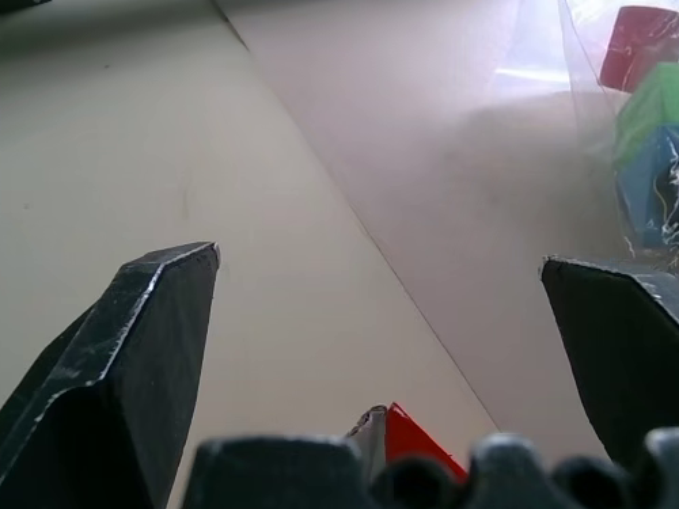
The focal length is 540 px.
Measured from the camera, pixel column 667, row 360 is 6.7 cm away.
Measured from the camera, pixel column 341, row 232 is 26.5 cm away.
The vector from pixel column 72, row 350 to pixel column 194, row 383 has a length of 2.8 cm.
Pixel column 72, row 350 has a depth from the camera of 6.2 cm.
From where the picture was taken, pixel column 660, row 345 is about 6.7 cm away.
From the camera's viewpoint, the farther of pixel column 584, row 289 and pixel column 444, row 363 is pixel column 444, row 363.
From the lens, pixel column 194, row 383 is about 8.7 cm away.
